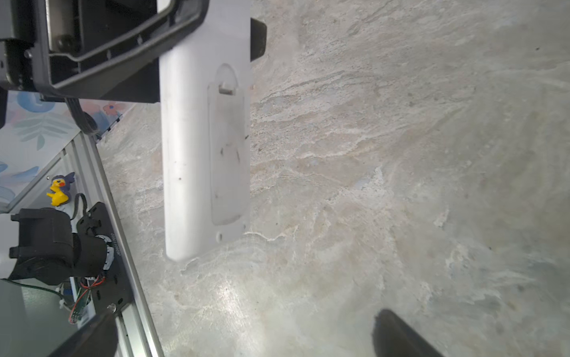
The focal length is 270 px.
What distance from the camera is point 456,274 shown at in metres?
0.302

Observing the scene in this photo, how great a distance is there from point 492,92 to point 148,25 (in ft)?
1.256

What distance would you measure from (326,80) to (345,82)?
0.028 m

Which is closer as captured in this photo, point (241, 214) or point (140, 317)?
point (241, 214)

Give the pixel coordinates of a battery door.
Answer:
(226, 147)

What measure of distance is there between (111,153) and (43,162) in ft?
0.746

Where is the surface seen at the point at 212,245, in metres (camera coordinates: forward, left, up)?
(0.122, 0.034, -0.029)

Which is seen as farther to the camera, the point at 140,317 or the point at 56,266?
the point at 140,317

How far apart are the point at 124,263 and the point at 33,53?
40.9 cm

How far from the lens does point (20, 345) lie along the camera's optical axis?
1.415ft

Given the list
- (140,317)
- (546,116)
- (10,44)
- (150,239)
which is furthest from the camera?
(150,239)

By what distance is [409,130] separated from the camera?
0.359 m

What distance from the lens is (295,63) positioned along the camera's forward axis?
17.46 inches

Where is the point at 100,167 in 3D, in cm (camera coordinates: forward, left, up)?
(51.9, 39.2, 2.3)

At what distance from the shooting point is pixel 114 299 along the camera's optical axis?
39.8cm

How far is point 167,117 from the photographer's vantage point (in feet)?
0.357

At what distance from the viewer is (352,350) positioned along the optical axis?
1.000ft

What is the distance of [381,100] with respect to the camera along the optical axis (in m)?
0.382
